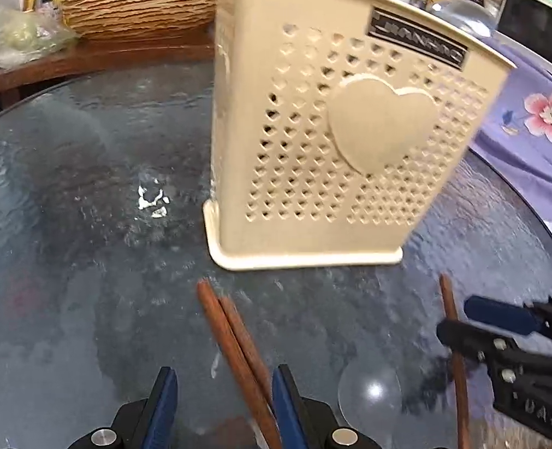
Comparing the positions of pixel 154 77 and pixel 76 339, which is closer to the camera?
pixel 76 339

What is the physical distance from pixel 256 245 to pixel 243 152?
2.45 inches

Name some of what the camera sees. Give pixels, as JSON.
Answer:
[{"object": "glass bench", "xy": [9, 302]}]

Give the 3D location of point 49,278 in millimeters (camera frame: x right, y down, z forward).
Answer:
(-130, 27, 160)

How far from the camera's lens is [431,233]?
26.7 cm

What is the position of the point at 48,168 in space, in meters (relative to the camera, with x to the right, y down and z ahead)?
(-0.188, -0.057, 0.234)

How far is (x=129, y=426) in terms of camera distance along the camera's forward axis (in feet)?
0.235

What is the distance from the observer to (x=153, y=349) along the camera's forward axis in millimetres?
145

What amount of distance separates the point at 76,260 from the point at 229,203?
0.100 metres

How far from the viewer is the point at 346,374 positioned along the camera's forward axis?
157 millimetres

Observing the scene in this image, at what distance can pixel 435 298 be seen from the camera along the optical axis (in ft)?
0.694

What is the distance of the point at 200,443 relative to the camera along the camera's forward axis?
117mm

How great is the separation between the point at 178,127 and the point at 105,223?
0.480 feet

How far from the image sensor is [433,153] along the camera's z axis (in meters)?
0.161

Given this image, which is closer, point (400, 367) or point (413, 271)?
point (400, 367)

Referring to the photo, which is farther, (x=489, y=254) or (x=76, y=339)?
(x=489, y=254)

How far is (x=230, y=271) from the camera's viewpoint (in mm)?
190

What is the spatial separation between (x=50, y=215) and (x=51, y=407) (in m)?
0.138
